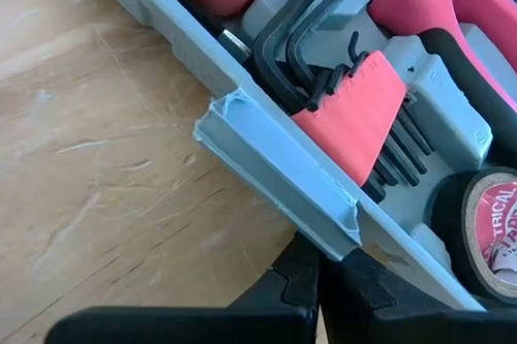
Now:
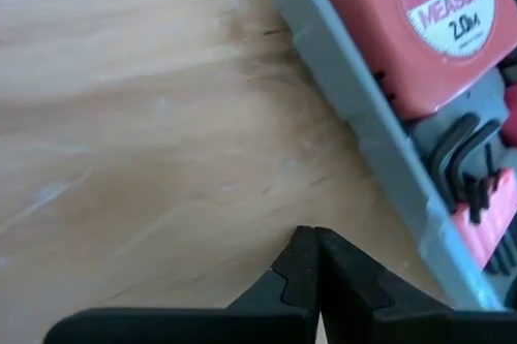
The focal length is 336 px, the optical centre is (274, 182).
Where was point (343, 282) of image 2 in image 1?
on the gripper
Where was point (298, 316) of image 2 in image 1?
on the gripper
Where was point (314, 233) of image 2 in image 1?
on the gripper
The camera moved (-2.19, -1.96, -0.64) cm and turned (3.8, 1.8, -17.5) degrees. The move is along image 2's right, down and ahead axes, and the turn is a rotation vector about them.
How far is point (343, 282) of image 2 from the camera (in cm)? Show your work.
Same point in image 1: it moves with the camera, so can't triangulate
Depth by eye ≈ 6.9 cm
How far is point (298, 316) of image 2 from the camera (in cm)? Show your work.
Same point in image 1: it moves with the camera, so can't triangulate
Depth by eye ≈ 3.5 cm
